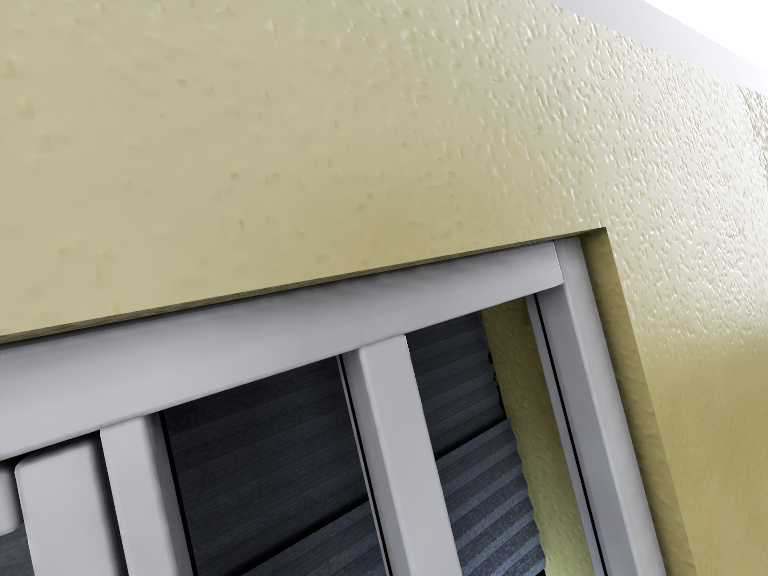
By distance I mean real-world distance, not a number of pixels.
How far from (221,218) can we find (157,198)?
1.36 inches

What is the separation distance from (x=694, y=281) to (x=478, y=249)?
1.619ft

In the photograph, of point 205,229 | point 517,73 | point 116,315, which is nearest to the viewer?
point 116,315

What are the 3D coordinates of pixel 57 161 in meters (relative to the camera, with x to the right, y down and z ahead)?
(-0.173, -0.067, 0.167)

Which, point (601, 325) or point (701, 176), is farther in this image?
point (701, 176)

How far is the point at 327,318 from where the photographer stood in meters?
0.260

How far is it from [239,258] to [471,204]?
0.217m

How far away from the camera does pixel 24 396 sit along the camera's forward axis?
0.173 m

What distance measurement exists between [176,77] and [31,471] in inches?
9.70

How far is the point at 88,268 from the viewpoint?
0.548 feet

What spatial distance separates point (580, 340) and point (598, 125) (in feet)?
1.014

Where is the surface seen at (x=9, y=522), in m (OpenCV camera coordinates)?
(-0.202, 0.127, 0.170)

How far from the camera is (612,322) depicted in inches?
17.25

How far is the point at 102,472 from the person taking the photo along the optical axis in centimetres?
19.2

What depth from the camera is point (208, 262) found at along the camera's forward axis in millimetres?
194

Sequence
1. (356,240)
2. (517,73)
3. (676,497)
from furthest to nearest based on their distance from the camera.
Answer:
(676,497), (517,73), (356,240)

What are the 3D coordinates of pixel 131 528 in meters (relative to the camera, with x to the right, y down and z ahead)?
(-0.149, 0.142, 0.186)

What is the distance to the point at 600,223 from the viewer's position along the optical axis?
0.418 meters

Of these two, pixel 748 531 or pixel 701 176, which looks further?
pixel 701 176

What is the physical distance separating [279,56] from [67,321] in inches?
8.68

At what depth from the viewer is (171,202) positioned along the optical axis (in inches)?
7.44

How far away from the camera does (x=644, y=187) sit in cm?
49.5

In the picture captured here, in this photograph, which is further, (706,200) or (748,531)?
(706,200)
